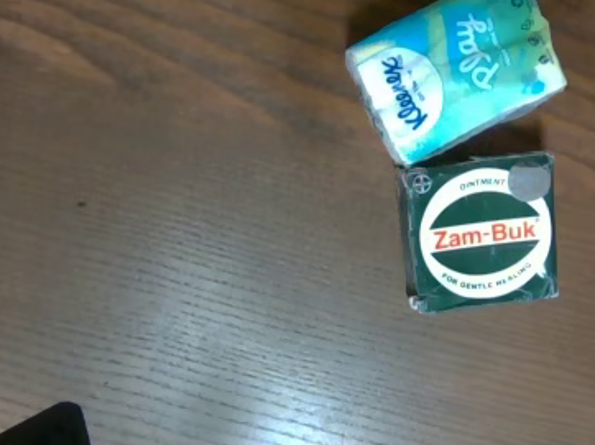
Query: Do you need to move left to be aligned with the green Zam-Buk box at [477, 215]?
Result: No.
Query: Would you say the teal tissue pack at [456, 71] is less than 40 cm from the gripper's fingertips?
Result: Yes.
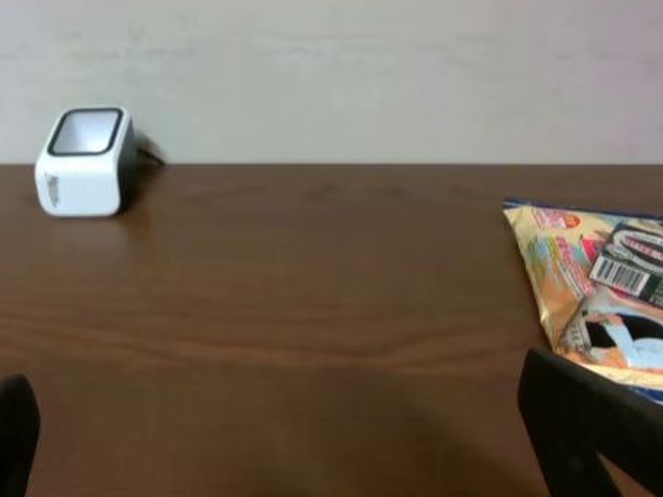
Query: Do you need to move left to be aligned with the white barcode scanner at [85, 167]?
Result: Yes.
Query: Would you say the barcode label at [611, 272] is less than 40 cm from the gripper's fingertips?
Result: Yes.
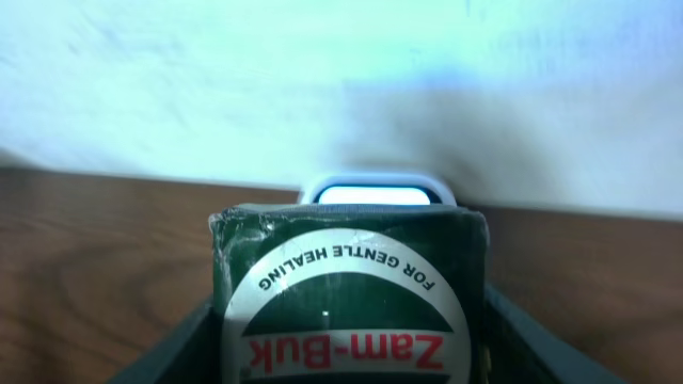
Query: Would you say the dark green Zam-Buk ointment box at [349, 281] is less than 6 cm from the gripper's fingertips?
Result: Yes.
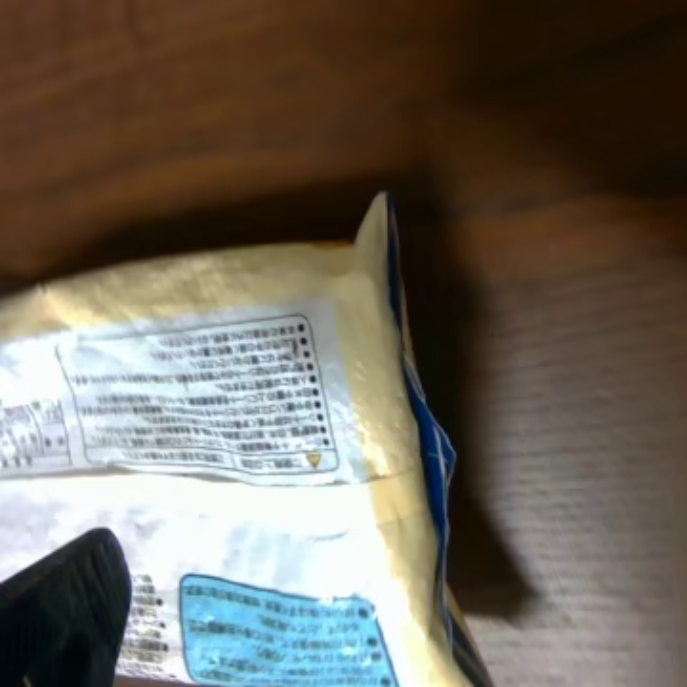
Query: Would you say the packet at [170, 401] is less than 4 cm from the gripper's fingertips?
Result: No.
